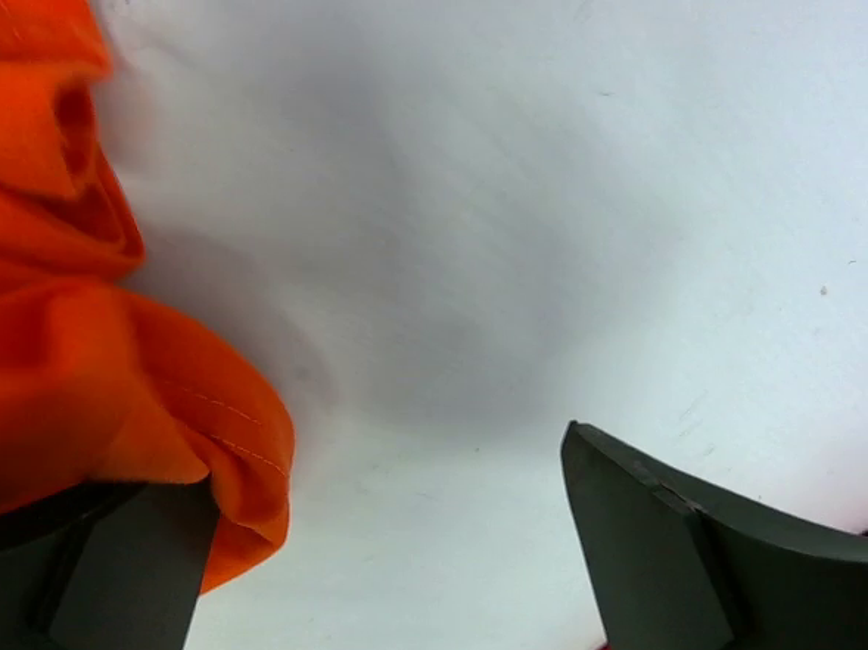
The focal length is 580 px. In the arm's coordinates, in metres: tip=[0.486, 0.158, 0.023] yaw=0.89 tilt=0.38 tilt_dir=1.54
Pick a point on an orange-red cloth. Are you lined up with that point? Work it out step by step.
Orange-red cloth: at (67, 379)
Going straight down, the gripper lands at: (376, 399)
Offset right in the image ≈ -0.056 m
Offset up in the image ≈ 0.054 m
Image right, in the arm's axes = (cos(yaw), sin(yaw)) = (cos(0.89), sin(0.89)) = (0.629, 0.777)
Image up, in the arm's axes = (-sin(yaw), cos(yaw)) = (-0.777, 0.629)
Move = offset right · image right + offset up · image up = -0.056 · (0.629, 0.777) + 0.054 · (-0.777, 0.629) = (-0.077, -0.010) m
Target = tip + move = (0.486, 0.158) + (-0.077, -0.010) = (0.409, 0.148) m
Distance to move = √((-0.077)² + (-0.010)²) = 0.078 m
Lined up (within 0.02 m)? 0.078 ≥ 0.02, so no
